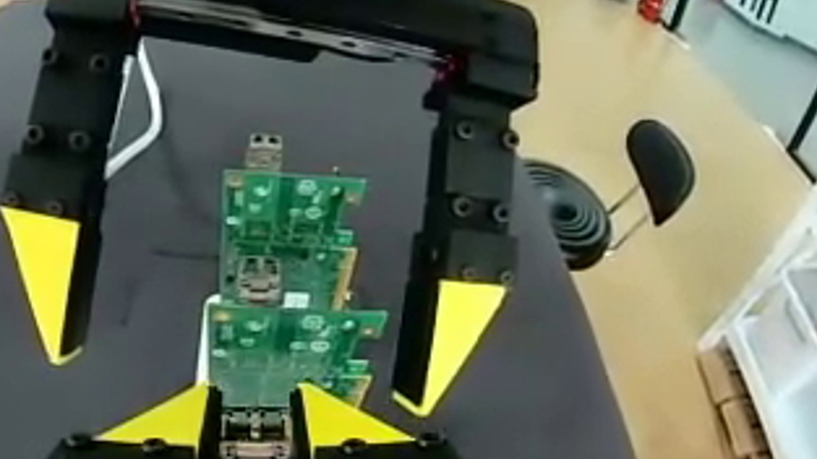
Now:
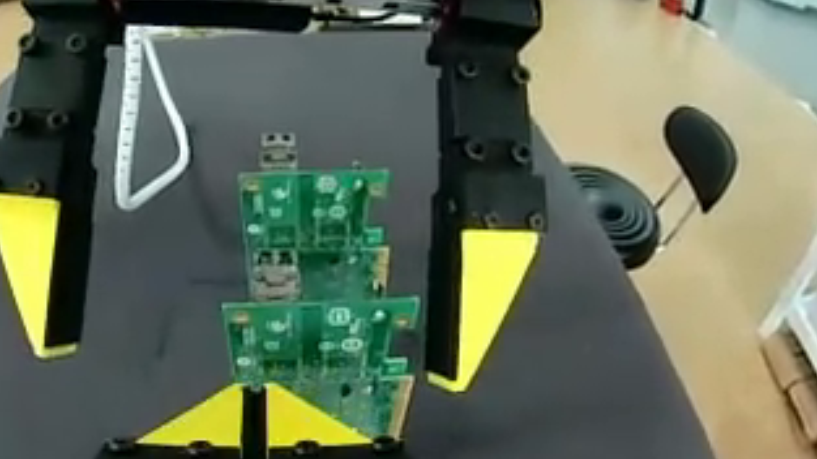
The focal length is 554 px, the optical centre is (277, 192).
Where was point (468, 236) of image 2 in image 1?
[446, 285]
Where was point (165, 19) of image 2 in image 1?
[182, 37]
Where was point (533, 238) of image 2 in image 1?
[501, 292]
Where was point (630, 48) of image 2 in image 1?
[601, 50]
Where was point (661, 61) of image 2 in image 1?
[631, 67]
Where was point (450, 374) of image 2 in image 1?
[416, 400]
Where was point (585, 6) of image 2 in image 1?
[562, 2]
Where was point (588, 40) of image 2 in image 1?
[560, 36]
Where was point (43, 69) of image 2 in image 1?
[64, 84]
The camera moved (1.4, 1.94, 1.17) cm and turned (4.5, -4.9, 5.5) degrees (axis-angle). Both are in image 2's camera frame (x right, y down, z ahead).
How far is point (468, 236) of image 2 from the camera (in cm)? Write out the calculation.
Same point in image 1: (446, 285)
Lens distortion: too large to triangulate
Depth by eye ≈ 11.8 cm
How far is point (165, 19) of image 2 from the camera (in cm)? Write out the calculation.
Same point in image 1: (182, 37)
Lens distortion: too large to triangulate
Depth by eye ≈ 15.2 cm
